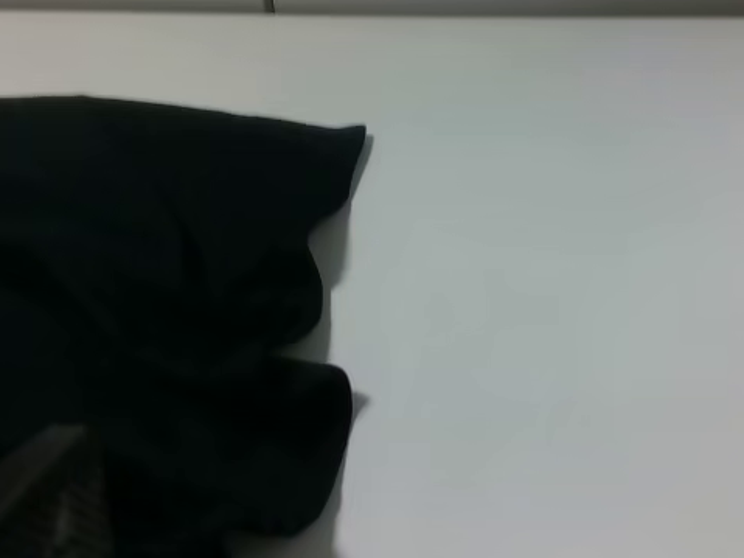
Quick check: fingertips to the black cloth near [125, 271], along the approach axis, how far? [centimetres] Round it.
35 cm
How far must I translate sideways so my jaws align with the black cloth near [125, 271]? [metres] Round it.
0.15 m to the left
